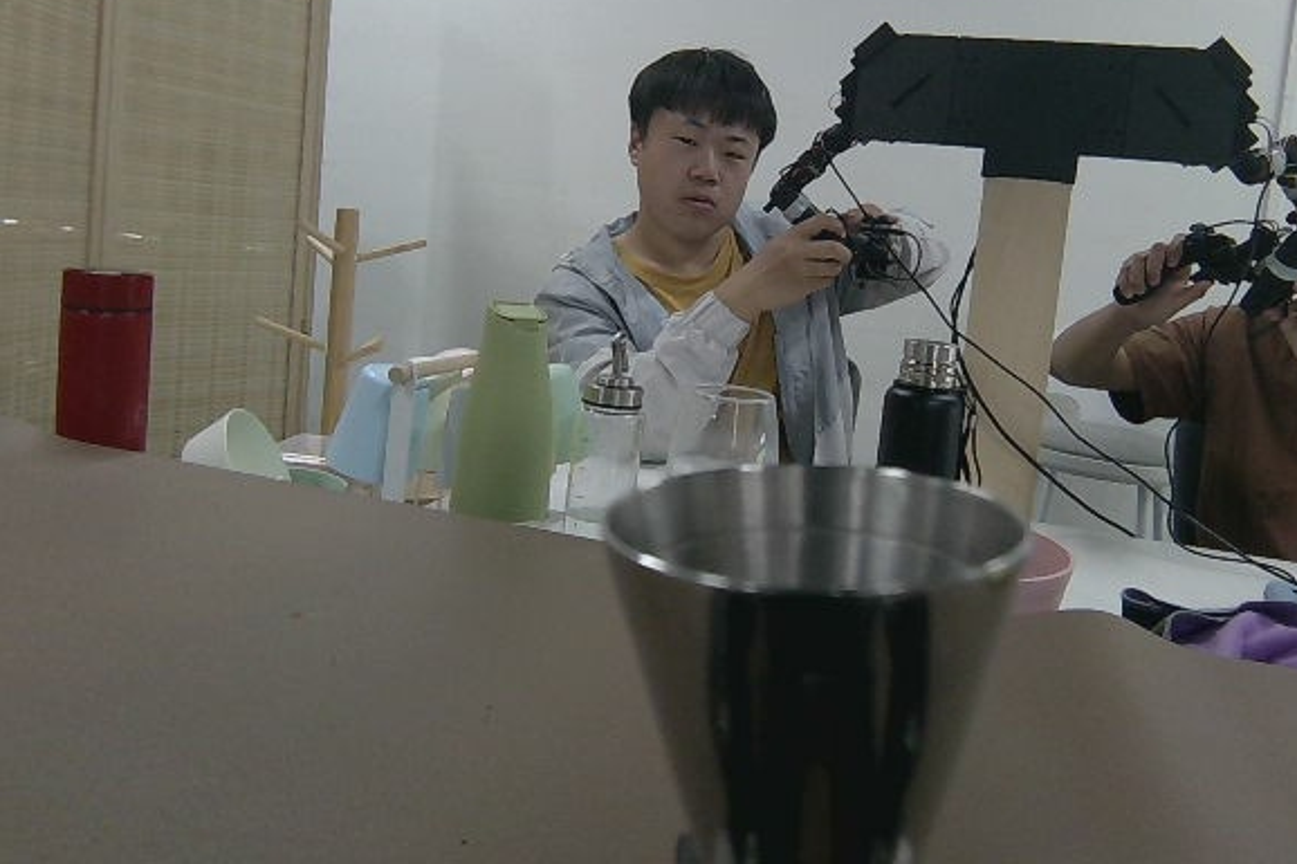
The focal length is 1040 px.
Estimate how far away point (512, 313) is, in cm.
73.3
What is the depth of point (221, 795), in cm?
33.8
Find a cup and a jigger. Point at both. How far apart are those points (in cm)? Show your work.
Cup: pixel (725, 425), depth ≈ 70.3 cm
Jigger: pixel (815, 611), depth ≈ 17.6 cm
Gap in the image plane ≈ 1.9 cm
Depth gap = 70.3 - 17.6 = 52.7 cm
Total distance = sqrt(gap in the image plane^2 + depth gap^2) = sqrt(1.9^2 + 52.7^2) = 52.7 cm
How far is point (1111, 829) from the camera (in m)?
0.373
